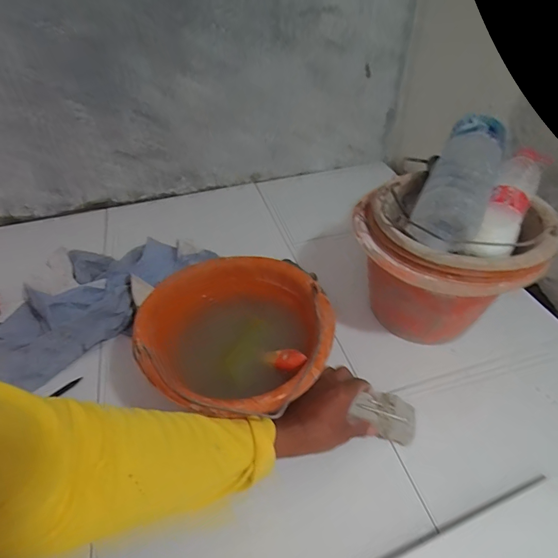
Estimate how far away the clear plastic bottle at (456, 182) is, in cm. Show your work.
Edge pixels: (491, 116), (433, 249)
True span ≈ 20.6 cm
Span in pixels = √((491 - 433)² + (249 - 116)²) = 145 px
Focal length ≈ 380 px
Depth = focal length × true span / span in pixels = 380 × 20.6 / 145 = 54.0 cm
